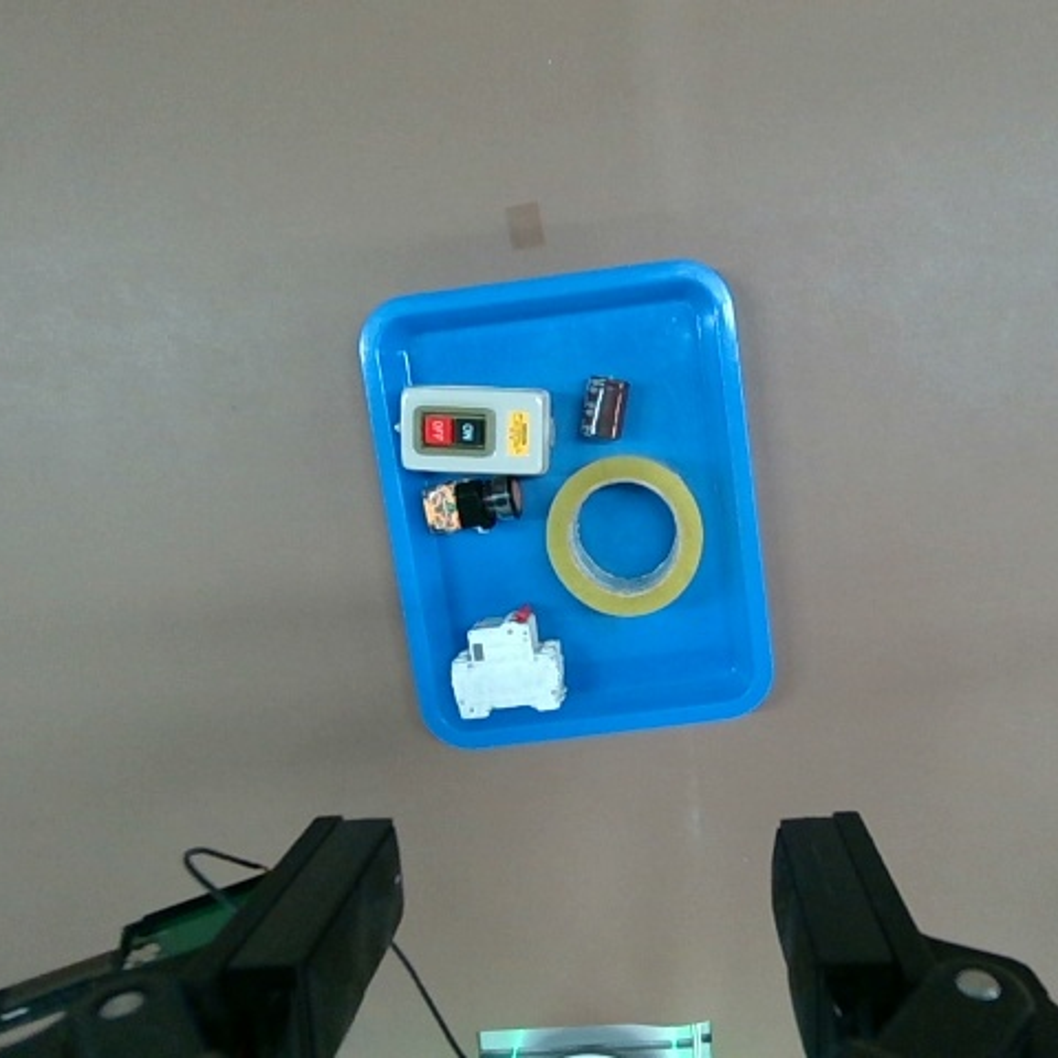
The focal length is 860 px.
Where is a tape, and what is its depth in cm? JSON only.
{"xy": [622, 596], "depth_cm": 60.8}
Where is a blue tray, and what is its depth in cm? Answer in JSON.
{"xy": [646, 325], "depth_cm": 61.8}
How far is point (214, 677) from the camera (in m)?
0.66
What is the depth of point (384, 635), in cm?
65.9
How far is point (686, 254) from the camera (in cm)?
61.1
